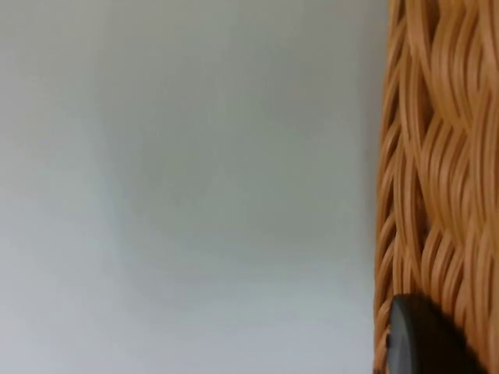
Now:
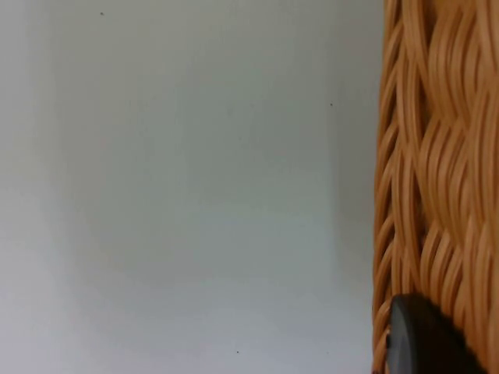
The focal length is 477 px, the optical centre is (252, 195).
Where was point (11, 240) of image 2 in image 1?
out of view
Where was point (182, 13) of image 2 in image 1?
[297, 287]
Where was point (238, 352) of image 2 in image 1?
out of view
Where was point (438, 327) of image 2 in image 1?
on the gripper
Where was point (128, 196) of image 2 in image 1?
out of view
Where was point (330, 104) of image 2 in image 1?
hidden
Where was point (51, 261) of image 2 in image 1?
out of view
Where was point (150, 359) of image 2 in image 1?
out of view
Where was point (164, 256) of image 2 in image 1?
out of view
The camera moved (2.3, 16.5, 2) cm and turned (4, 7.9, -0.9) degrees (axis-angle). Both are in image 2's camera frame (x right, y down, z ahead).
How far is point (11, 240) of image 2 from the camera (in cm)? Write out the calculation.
Same point in image 1: out of view, so can't triangulate
Estimated depth ~ 23.1 cm
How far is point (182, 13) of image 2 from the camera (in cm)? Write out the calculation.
Same point in image 1: (297, 287)
Lens distortion: small
Corrected for the turn = (297, 287) rotated by (-4, -7.9, 0.9) degrees = (230, 322)
Disparity in y = 322 - 13 = 309 px
Pixels from centre = 322 - 195 = 127 px
Depth = (focal length * move down - pixels from centre * move ahead) / disparity = (477 * 16.5 - 127 * 2) / 309 = (7870.5 - 254) / 309 = 7616.5 / 309 = 24.6 cm
